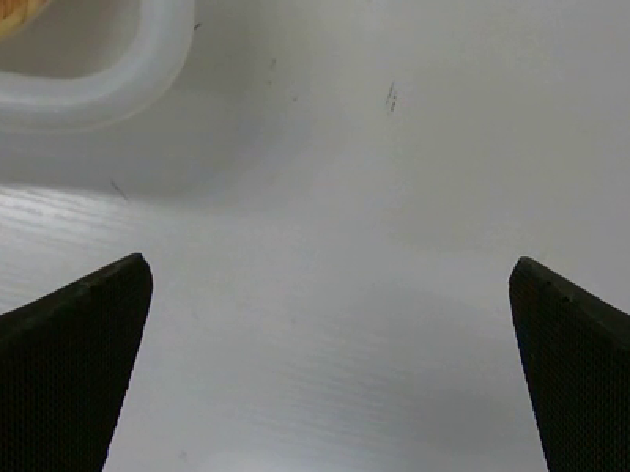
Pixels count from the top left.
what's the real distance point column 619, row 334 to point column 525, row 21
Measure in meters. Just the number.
0.334

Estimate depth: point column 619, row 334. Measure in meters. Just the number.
0.093

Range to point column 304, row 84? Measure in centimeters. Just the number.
35.2

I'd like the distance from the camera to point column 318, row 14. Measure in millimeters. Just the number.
354

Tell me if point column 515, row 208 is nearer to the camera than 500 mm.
Yes

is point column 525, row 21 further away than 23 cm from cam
Yes

